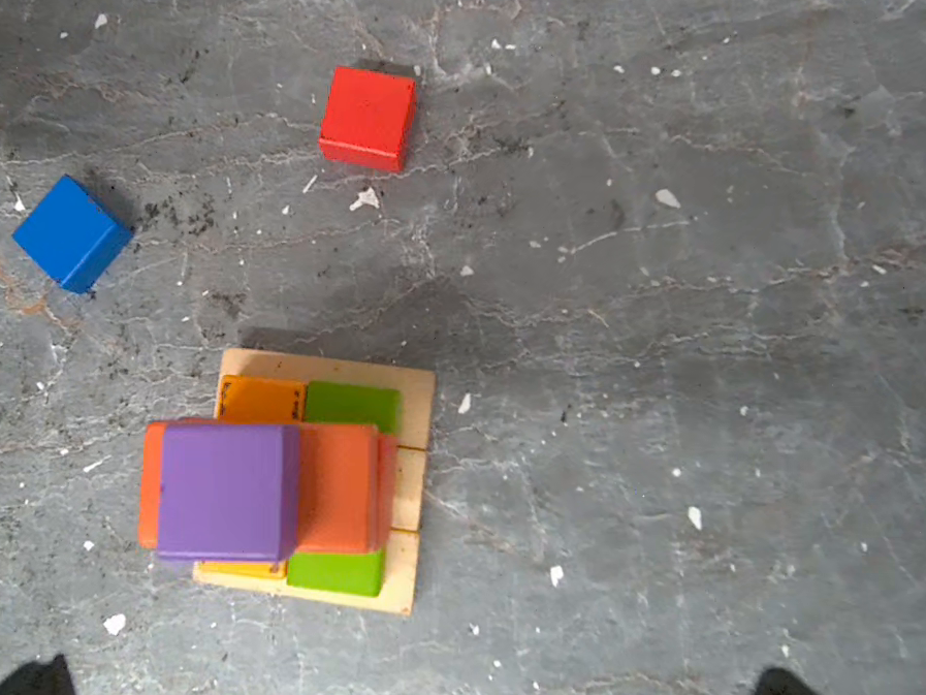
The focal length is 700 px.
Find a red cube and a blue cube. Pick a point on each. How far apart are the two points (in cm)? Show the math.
Red cube: pixel (370, 108), depth: about 25.2 cm
Blue cube: pixel (73, 238), depth: about 25.5 cm
Difference across the image: about 11.7 cm
Depth difference = 25.5 - 25.2 = 0.3 cm
Straight-line distance = sqrt(difference across the image^2 + depth difference^2) = sqrt(11.7^2 + 0.3^2) = 11.7 cm
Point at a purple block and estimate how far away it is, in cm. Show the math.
Location: (225, 466)
Edge pixels: (161, 490), (297, 495)
Apparent span = sqrt((297 - 161)^2 + (495 - 490)^2) = 136 px
Real span: about 3.2 cm
Depth = focal length * real span / apparent span = 700 * 3.2 / 136 = 16.5 cm
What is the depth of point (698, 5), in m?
0.264
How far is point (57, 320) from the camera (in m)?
0.266
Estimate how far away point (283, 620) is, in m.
0.242
